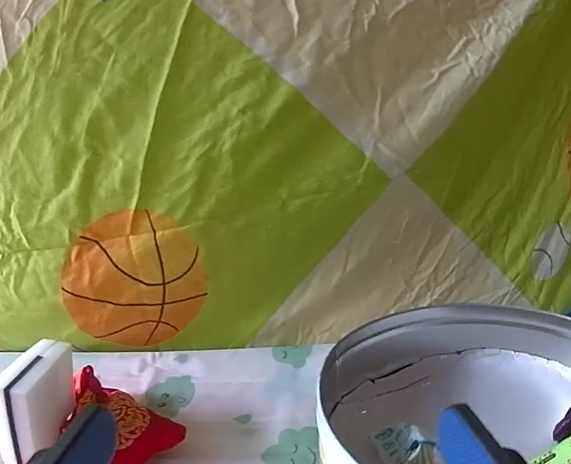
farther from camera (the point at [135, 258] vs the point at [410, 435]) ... point at [135, 258]
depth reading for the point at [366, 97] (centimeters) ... 32.7
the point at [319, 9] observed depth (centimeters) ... 30.4
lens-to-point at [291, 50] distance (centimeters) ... 30.9
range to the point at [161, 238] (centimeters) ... 32.9
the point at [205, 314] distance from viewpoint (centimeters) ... 37.2
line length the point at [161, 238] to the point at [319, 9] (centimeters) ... 24.7
